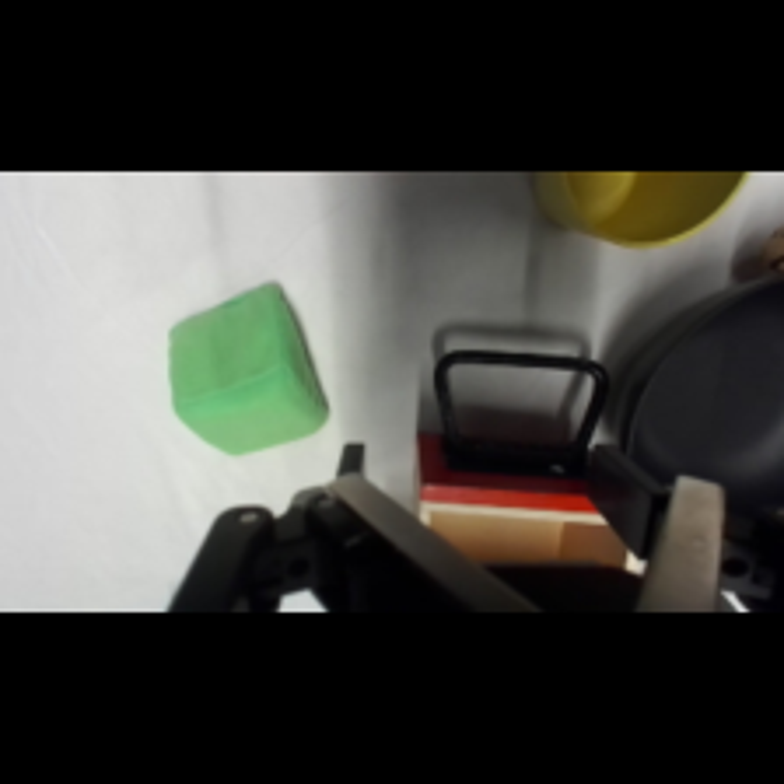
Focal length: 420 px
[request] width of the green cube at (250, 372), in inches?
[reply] 3.4 inches
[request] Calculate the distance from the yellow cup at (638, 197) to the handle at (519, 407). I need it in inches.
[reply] 5.6 inches
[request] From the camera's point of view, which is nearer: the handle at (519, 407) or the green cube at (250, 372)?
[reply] the green cube
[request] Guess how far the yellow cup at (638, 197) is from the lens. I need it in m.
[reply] 0.241 metres
